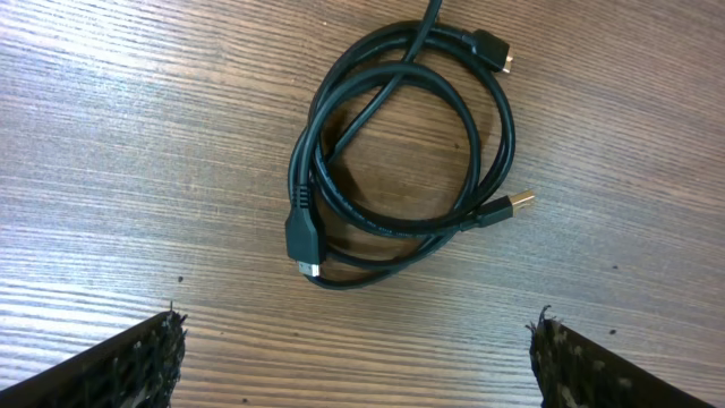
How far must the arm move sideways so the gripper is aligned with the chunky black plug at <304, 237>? 29 mm to the left.
